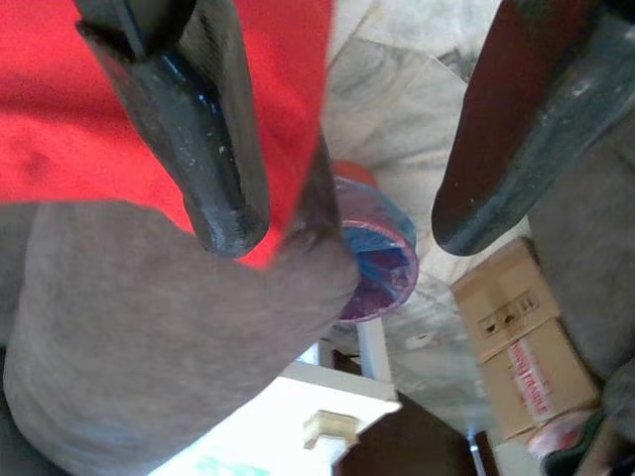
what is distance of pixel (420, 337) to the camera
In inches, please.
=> 51.6 inches from the camera.
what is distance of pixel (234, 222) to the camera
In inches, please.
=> 3.1 inches from the camera.
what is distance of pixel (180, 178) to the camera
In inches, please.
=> 2.6 inches from the camera.
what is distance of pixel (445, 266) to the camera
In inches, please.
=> 42.6 inches from the camera.
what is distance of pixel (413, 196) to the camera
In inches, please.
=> 36.6 inches from the camera.
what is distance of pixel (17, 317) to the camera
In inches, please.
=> 17.7 inches from the camera.
